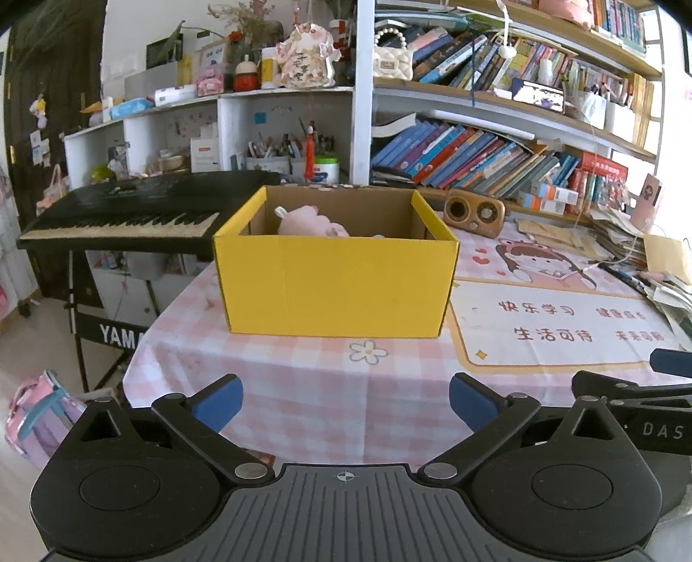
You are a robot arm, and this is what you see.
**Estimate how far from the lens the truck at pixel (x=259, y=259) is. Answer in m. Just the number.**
Not in frame

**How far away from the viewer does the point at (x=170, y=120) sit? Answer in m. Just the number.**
0.972

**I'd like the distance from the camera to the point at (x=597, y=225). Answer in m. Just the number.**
0.691

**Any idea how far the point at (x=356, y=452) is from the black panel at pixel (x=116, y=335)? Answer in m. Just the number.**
0.971

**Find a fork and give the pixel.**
Not visible

